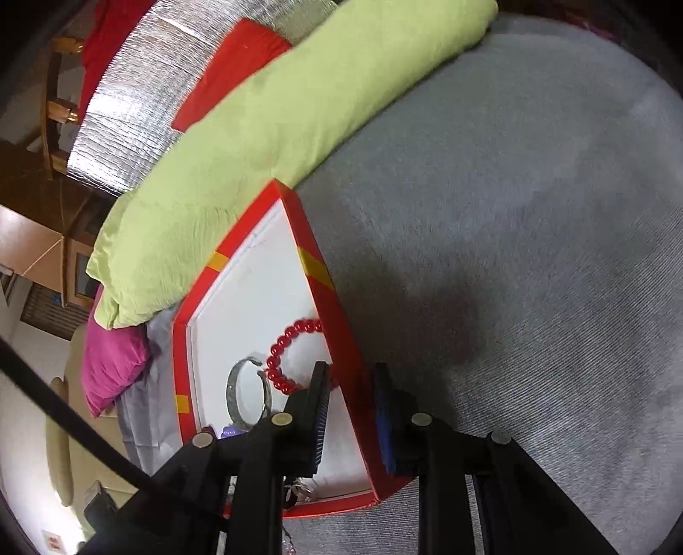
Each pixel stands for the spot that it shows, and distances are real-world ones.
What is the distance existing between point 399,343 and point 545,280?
8.4cm

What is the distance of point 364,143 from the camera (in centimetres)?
21.1

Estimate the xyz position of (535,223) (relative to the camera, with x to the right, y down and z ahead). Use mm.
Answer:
(98, -40, 105)

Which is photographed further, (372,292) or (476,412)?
(372,292)

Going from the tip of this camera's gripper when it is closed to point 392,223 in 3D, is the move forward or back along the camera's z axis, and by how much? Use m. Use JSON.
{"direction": "forward", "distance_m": 0.036}

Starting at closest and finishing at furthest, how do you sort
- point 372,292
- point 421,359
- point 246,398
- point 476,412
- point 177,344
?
point 476,412
point 421,359
point 372,292
point 246,398
point 177,344

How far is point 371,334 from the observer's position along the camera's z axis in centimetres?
15.1

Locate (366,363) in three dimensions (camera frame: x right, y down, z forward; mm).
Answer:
(12, 36, 147)

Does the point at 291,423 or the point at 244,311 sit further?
the point at 244,311

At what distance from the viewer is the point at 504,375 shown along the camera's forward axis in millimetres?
99

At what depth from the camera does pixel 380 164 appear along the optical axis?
0.189 m

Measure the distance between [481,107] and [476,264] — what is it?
13.6cm

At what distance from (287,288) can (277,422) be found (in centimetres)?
13.8

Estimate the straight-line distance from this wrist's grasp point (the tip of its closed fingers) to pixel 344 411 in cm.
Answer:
2.9

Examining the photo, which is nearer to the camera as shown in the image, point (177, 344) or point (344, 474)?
point (344, 474)

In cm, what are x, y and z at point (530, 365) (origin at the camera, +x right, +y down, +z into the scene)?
(8.2, 2.9, 9.2)

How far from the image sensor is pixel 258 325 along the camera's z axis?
8.56 inches

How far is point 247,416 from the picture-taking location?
0.197m

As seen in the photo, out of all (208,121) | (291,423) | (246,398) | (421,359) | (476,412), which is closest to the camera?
(291,423)

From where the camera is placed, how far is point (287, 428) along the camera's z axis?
0.074 meters

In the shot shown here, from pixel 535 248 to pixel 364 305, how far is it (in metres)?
0.104

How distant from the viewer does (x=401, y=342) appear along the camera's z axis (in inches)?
5.43

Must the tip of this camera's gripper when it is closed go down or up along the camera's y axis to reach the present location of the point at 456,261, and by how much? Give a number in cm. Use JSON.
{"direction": "up", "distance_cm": 5.7}

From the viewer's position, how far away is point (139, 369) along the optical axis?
0.480 metres

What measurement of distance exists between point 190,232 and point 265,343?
0.198m

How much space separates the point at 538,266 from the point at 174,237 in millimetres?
372

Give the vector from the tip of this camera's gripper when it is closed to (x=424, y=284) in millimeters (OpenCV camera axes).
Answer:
(42, -45, 10)
